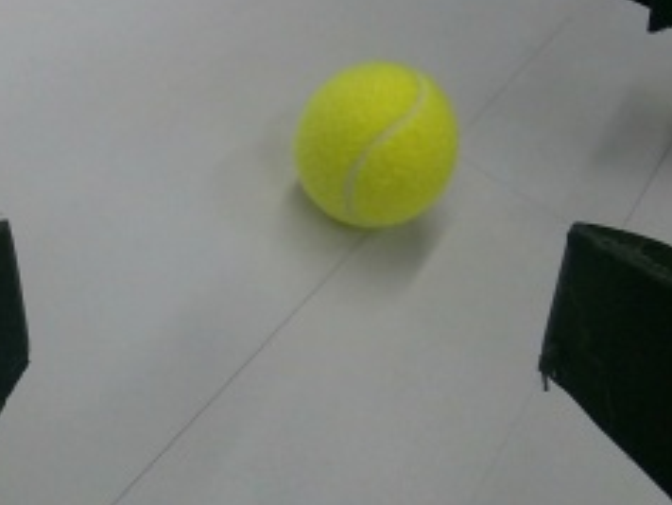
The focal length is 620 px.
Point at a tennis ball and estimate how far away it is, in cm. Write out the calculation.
Location: (378, 140)
Edge pixels: (377, 63), (377, 225)
Span in pixels = 225 - 63 = 162 px
Physical span ≈ 6.3 cm
Distance from the camera = focal length * physical span / span in pixels = 620 * 6.3 / 162 = 24.1 cm
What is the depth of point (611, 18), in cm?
42.2
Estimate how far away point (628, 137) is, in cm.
34.9
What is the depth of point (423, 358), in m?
0.24
